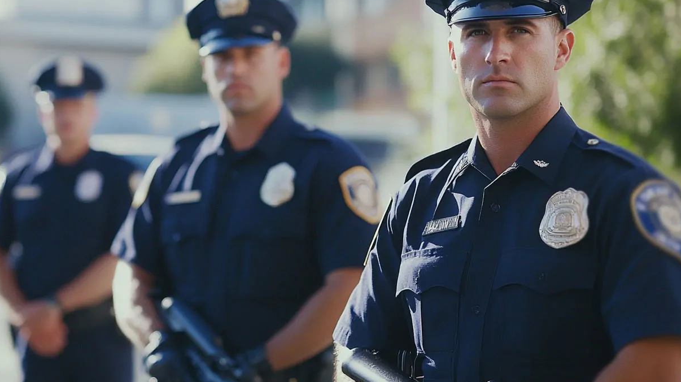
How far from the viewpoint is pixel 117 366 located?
445 cm

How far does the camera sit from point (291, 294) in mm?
3268

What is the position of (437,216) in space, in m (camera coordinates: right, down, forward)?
(0.21, 0.06, 2.22)

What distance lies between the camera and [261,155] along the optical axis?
11.1 ft

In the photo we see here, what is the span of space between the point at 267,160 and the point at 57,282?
164 centimetres

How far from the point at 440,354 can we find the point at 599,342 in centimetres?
35

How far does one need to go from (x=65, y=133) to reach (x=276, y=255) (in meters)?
1.91

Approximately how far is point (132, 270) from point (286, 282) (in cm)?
60

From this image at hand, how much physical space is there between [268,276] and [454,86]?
3505mm

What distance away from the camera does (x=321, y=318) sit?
3086 millimetres

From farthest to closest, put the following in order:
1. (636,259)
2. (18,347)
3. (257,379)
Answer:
(18,347)
(257,379)
(636,259)

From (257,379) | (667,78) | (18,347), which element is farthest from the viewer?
(667,78)

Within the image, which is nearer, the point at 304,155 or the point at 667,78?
the point at 304,155

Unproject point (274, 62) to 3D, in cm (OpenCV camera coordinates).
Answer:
(-23, -45, 349)

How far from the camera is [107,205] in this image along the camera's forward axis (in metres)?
4.64

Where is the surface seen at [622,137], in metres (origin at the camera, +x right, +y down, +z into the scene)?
(1.60, -0.30, 5.74)

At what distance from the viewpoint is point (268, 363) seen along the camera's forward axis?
308 cm

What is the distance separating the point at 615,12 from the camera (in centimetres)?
567

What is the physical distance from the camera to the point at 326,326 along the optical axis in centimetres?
311

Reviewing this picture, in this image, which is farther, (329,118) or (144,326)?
(329,118)

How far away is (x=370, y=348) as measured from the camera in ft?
7.50

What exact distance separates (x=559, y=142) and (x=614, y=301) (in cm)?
38
